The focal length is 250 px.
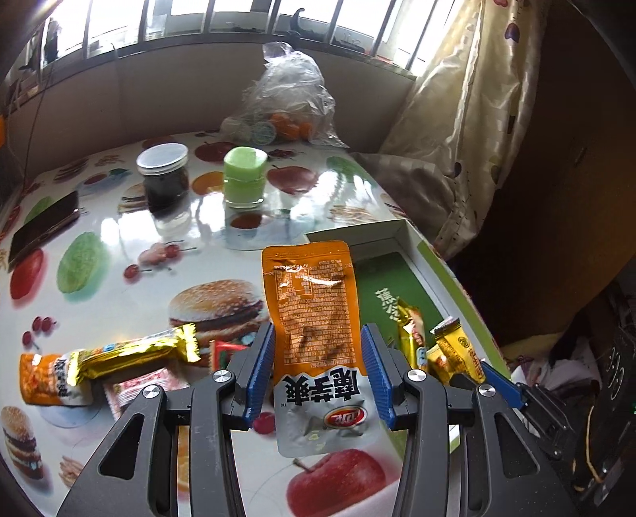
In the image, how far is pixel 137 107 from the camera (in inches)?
12.67

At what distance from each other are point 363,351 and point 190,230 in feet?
0.77

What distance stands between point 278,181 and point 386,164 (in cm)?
38.1

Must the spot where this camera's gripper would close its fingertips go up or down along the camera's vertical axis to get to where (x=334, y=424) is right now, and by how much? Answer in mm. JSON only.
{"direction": "down", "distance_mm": 44}

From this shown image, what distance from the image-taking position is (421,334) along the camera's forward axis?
21.1 cm

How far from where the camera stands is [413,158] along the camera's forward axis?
0.62 metres

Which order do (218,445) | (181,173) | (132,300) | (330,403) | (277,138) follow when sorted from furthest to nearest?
1. (277,138)
2. (181,173)
3. (132,300)
4. (330,403)
5. (218,445)

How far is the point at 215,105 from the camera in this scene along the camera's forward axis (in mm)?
410

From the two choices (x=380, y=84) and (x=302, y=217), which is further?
(x=380, y=84)

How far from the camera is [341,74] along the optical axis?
1.538 ft

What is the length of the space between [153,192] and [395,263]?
32.3 cm

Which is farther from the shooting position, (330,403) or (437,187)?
(437,187)

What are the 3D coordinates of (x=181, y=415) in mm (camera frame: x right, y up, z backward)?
(-45, -50, -61)

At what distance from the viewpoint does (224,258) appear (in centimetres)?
24.3

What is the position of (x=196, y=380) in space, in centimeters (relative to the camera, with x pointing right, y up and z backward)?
(-9.5, -9.0, -16.3)

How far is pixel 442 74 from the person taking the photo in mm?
458

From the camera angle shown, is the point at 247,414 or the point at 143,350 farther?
the point at 143,350

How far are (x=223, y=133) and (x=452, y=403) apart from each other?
1.612ft

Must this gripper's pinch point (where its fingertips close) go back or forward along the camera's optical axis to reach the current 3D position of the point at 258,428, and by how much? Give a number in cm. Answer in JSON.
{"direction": "forward", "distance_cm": 2.4}

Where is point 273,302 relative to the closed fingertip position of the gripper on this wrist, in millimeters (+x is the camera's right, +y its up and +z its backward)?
(-23, 15, -1)

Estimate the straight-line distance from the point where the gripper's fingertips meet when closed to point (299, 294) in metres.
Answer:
0.02

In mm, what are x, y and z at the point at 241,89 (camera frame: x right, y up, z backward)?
(-162, 385, -408)

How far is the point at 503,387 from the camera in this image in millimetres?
133

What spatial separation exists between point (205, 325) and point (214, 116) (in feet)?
1.52

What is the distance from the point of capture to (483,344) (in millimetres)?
219

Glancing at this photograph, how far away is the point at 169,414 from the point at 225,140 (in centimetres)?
46.3

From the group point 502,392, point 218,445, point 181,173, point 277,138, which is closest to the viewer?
point 218,445
